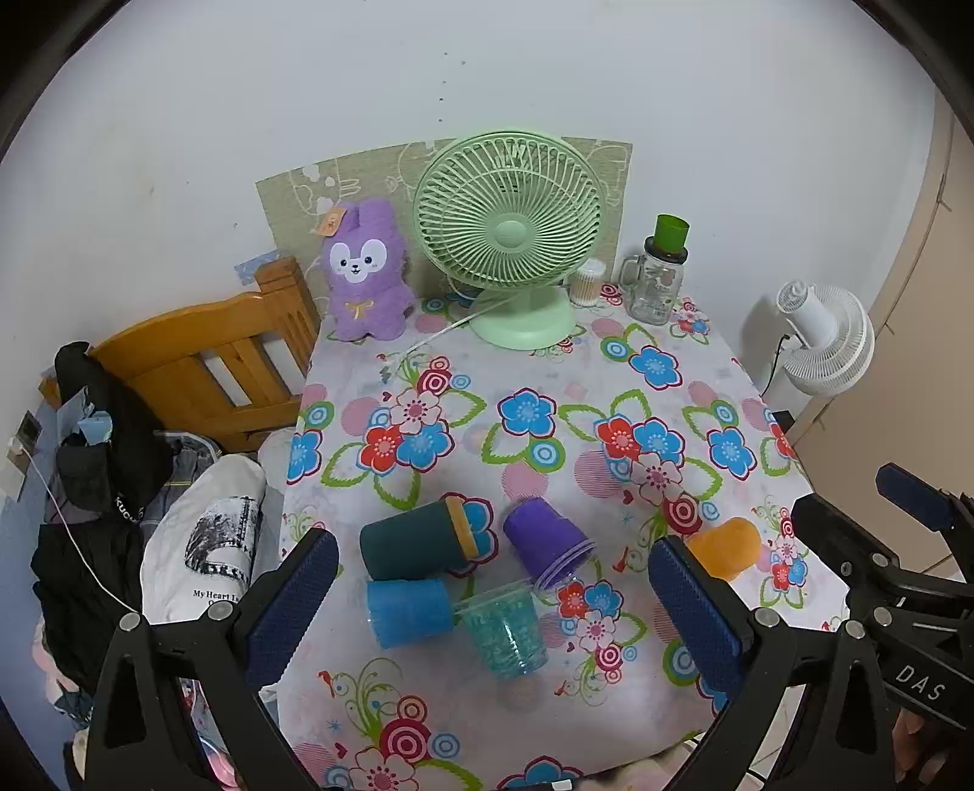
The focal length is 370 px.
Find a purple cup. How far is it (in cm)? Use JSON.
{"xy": [545, 548], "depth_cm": 32.3}
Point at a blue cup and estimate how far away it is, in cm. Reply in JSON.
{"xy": [409, 612], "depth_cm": 29.4}
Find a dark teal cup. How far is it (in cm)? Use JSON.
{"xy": [411, 545], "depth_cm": 33.9}
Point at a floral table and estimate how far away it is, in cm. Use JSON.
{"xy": [700, 377], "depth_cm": 52.7}
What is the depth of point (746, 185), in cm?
50.8
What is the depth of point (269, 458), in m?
0.666
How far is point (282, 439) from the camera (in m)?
0.696
